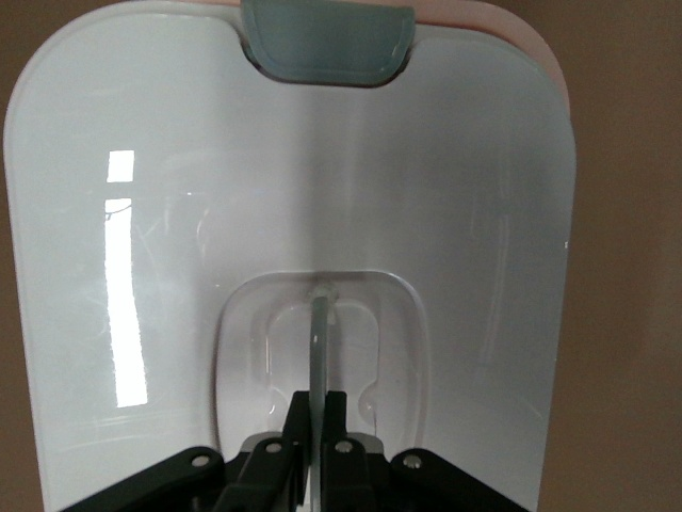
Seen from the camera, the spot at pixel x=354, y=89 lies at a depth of 16.4 cm.
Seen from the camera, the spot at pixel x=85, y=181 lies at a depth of 15.8 cm.
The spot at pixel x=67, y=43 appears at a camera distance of 14.2 cm.
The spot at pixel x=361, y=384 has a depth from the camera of 19.4 cm.
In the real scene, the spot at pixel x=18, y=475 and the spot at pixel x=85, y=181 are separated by 32.9 cm, point to point.
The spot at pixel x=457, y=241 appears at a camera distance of 18.5 cm.
